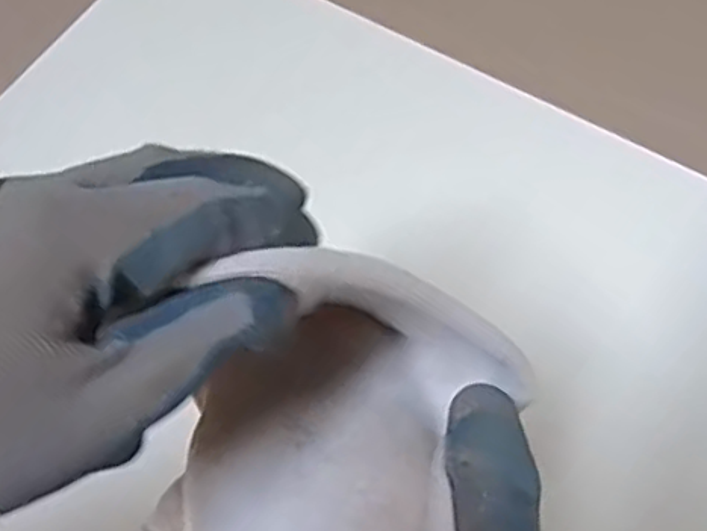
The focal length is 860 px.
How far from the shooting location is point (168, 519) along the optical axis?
347mm

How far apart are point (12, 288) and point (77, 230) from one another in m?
0.020

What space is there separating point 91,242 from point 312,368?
5.88 inches

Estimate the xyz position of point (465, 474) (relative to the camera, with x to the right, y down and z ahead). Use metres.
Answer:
(0.036, 0.068, 0.277)

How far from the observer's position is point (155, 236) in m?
0.207

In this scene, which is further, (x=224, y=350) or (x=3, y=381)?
(x=224, y=350)

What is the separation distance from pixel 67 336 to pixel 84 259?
18 mm

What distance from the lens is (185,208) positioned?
21.4 cm

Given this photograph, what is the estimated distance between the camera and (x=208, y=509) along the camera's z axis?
0.334 m

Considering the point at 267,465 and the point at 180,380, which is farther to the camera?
the point at 267,465

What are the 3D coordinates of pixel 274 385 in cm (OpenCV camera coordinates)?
(-3.1, 4.7, 33.5)

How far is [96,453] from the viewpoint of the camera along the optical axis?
20.2cm

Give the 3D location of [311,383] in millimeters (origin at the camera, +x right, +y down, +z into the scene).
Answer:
(-16, 46, 331)

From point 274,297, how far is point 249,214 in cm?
2.4

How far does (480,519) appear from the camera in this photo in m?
0.275

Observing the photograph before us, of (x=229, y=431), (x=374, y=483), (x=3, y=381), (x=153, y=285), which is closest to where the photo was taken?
(x=3, y=381)

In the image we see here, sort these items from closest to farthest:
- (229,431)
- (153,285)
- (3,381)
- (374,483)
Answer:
(3,381)
(153,285)
(374,483)
(229,431)

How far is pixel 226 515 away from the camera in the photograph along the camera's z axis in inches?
12.86

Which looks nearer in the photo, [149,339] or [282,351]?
[149,339]

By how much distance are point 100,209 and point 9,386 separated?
0.046 metres

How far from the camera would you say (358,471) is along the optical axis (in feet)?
0.997

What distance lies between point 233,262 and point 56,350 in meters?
0.054

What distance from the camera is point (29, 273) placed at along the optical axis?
0.644ft
